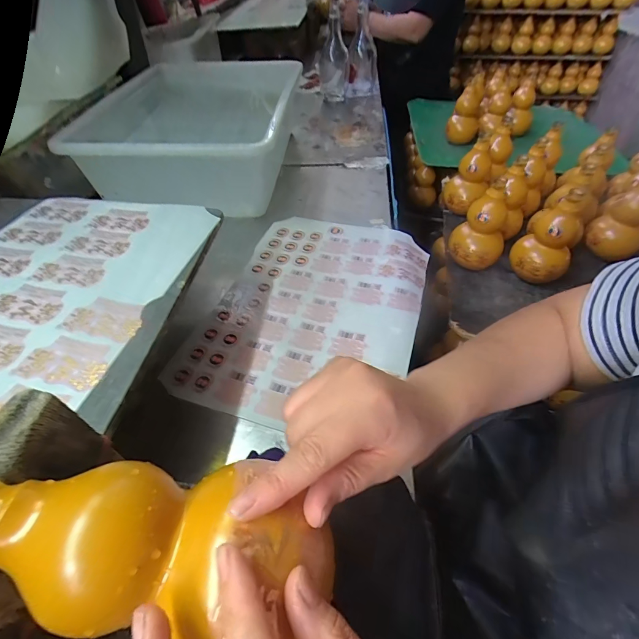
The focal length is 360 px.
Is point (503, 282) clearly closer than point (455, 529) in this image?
No

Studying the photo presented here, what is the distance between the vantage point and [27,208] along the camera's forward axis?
464 millimetres

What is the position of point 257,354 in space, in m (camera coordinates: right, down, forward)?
(-0.078, 0.044, 0.461)

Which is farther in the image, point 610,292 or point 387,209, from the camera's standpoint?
point 387,209

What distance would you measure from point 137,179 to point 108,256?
27.5cm

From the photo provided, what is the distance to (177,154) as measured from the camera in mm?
561

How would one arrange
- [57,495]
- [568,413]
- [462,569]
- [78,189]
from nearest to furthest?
[57,495]
[568,413]
[462,569]
[78,189]

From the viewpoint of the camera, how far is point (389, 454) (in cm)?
20.0

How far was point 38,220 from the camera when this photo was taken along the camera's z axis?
0.447 meters

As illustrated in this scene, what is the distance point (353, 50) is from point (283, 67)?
0.271 m

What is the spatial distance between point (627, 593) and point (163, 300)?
0.373 m

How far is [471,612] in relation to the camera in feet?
0.936

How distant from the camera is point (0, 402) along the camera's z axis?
278mm

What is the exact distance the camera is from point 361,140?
0.864 metres

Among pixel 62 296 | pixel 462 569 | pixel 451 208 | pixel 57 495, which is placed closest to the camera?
pixel 57 495

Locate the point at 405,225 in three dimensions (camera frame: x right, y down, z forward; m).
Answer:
(0.283, -0.309, 1.189)

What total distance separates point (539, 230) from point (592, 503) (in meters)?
0.583

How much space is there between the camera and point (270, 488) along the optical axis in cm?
16.4

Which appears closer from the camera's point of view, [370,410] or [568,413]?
[370,410]

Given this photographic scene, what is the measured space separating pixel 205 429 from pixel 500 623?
30.9 centimetres

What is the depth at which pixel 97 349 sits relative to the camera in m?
0.312

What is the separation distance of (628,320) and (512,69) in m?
1.880

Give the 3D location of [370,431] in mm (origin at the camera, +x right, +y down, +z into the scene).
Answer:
(26, 57, 183)
